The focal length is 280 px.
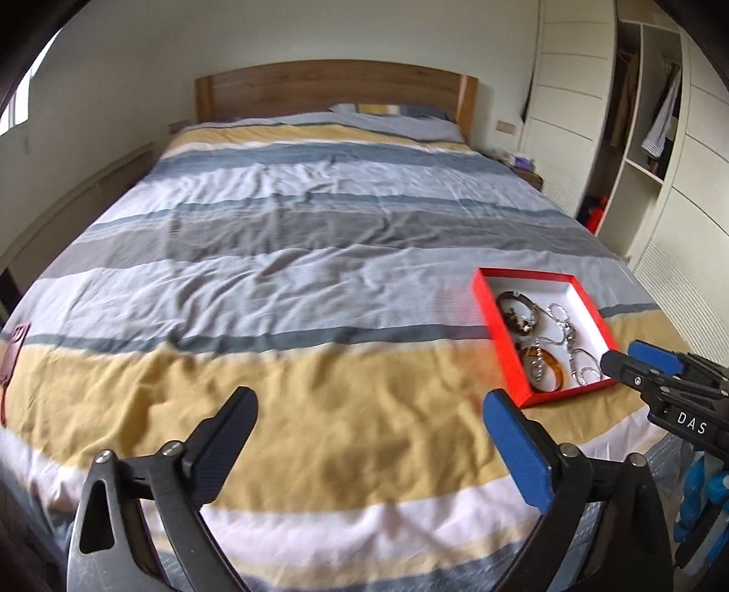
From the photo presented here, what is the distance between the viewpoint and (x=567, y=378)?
30.0 cm

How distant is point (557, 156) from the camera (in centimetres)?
134.9

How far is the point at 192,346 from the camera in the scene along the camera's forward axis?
0.288m

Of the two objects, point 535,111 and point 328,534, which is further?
point 535,111

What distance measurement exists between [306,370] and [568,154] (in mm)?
1929

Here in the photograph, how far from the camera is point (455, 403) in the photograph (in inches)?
10.57

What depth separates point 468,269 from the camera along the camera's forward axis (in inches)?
17.37

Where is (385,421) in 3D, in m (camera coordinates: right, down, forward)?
(0.013, 0.103, 0.245)

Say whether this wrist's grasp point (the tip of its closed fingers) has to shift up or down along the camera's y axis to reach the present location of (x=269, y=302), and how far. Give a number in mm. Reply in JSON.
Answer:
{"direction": "up", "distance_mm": 45}

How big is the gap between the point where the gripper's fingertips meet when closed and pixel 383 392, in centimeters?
15.0

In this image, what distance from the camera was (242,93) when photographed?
4.056 ft

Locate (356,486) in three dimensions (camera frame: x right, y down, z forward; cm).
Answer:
(-1.1, 14.6, 20.0)

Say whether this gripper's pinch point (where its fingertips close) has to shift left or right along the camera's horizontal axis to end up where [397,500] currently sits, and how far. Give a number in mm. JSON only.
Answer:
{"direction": "right", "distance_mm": 23}

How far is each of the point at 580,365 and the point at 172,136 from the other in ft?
7.890

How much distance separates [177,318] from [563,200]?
197.6 cm

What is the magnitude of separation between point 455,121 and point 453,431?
196.0 cm

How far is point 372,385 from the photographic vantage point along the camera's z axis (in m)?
0.278

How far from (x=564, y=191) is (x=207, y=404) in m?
1.989

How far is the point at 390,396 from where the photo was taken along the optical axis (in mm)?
270

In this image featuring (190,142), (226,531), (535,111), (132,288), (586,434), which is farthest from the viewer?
(535,111)

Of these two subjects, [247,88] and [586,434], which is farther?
[247,88]

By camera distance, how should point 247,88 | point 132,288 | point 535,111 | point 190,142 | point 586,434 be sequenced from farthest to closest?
point 535,111
point 247,88
point 190,142
point 132,288
point 586,434

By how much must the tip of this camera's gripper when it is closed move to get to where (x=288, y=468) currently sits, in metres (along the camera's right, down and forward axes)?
(-0.068, 0.096, 0.068)

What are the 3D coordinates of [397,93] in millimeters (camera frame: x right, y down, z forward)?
(167, -1374, 1383)

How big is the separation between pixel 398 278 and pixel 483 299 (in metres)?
0.128

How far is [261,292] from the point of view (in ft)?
1.183

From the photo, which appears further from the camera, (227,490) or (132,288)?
(132,288)
